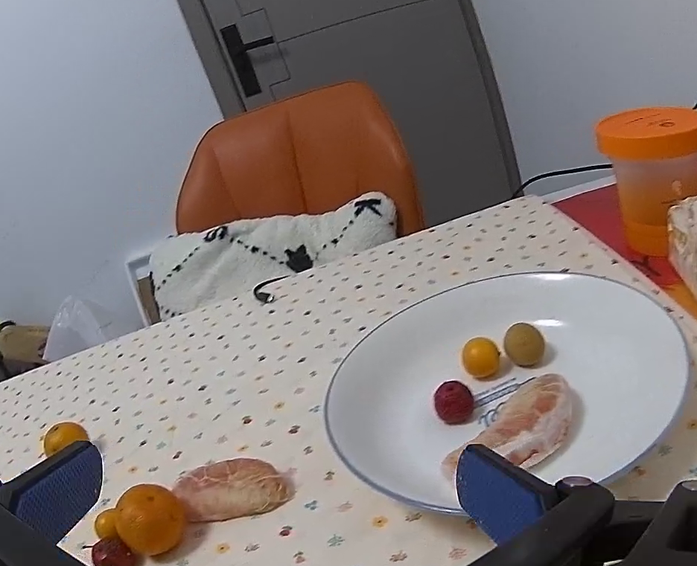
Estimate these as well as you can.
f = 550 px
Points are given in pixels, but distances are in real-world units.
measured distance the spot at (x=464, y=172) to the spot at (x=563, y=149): 0.42 m
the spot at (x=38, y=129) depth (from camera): 1.51 m
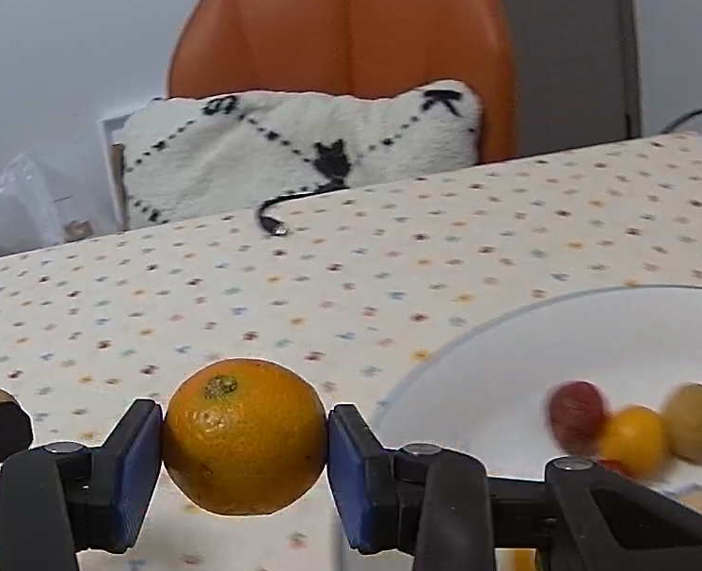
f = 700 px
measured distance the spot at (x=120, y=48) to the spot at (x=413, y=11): 0.98 m
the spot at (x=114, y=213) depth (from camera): 1.63 m
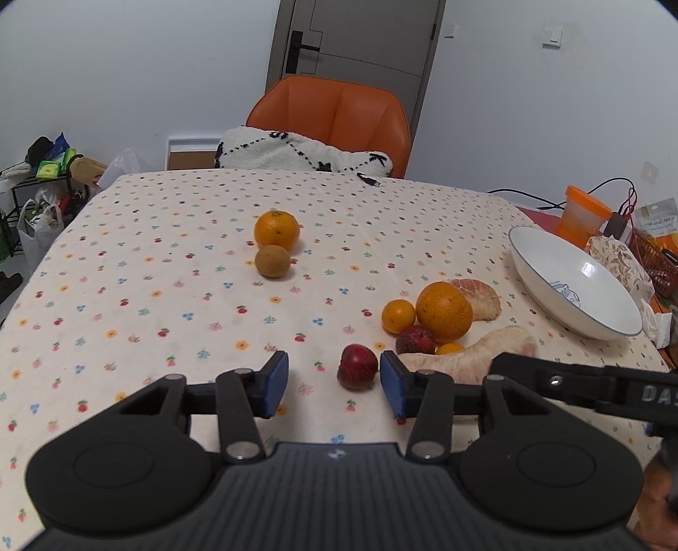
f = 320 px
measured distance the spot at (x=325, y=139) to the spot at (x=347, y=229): 0.63 m
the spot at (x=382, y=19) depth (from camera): 1.16 m
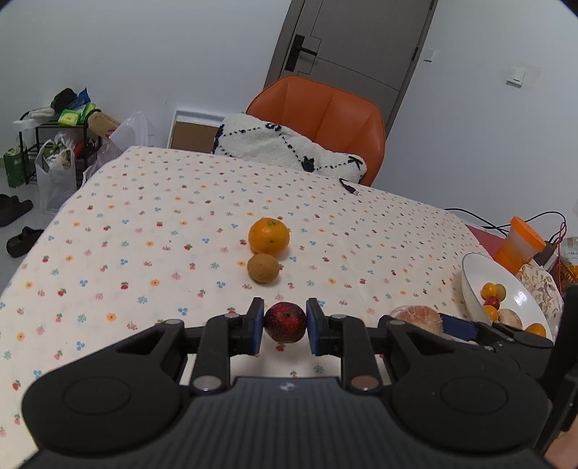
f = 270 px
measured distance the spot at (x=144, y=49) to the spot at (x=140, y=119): 0.44 m
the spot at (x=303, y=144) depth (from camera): 0.75 m
